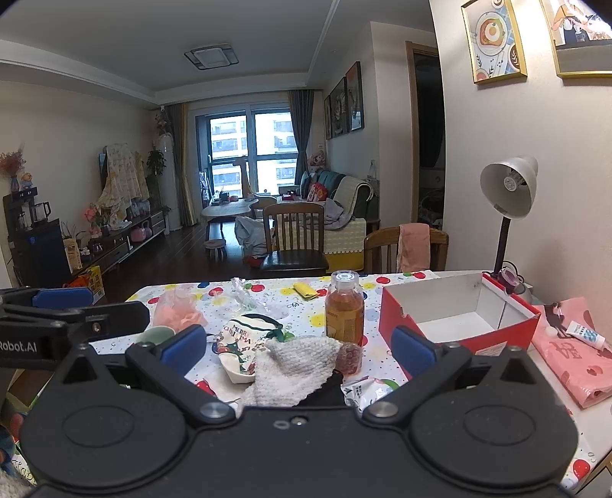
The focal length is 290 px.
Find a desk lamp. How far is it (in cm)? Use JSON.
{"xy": [509, 191], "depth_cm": 50.0}
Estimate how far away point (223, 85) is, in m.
3.705
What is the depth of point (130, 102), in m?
3.242
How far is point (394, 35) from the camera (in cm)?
169.1
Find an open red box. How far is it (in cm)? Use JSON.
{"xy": [459, 317], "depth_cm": 60.0}
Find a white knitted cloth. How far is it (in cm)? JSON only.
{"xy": [296, 369], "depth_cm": 42.7}
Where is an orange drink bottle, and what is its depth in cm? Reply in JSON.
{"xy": [344, 306], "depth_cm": 42.5}
